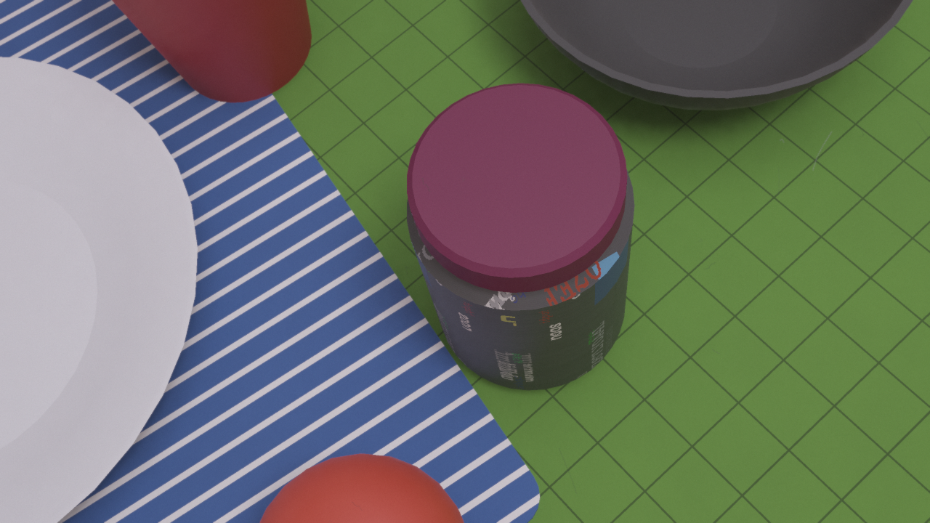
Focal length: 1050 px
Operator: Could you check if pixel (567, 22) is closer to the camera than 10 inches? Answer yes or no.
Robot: no
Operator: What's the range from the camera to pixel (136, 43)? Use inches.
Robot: 18.5 inches
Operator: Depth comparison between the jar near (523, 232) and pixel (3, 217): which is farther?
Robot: pixel (3, 217)
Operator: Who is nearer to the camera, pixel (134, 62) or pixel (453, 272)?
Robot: pixel (453, 272)
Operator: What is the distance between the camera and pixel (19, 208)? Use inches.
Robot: 17.2 inches
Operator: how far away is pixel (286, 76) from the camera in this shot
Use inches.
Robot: 17.7 inches
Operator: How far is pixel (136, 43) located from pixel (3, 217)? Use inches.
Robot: 3.8 inches
